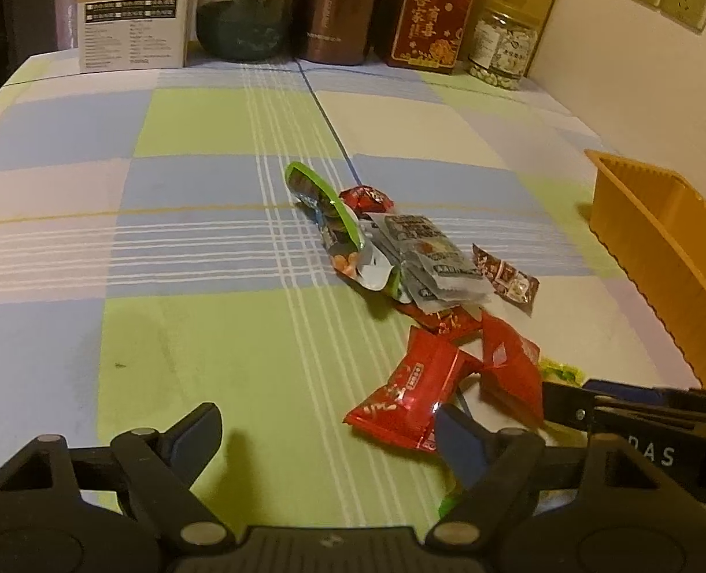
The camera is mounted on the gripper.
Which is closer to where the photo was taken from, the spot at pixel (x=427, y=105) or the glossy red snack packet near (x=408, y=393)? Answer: the glossy red snack packet near (x=408, y=393)
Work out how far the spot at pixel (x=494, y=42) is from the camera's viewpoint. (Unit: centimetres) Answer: 56.1 centimeters
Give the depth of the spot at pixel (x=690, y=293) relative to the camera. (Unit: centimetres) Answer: 24.8 centimeters
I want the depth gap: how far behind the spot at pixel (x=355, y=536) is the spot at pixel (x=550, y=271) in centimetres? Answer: 24.2 centimeters
